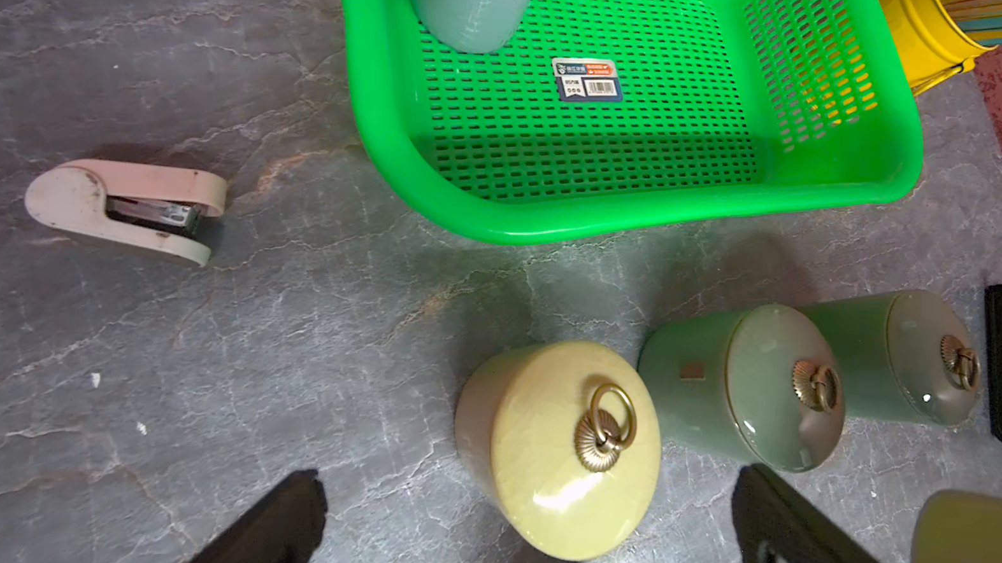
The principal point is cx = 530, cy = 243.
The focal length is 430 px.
in camera coordinates (x right, y down, z forward), what is the position of the stapler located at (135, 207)? use cm.
-18.1, -1.7, 19.8
How is the label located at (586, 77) positioned relative to the camera? Give its x, y, z in cm, where the axes are x right, y down, z forward.
4.5, -12.1, 32.9
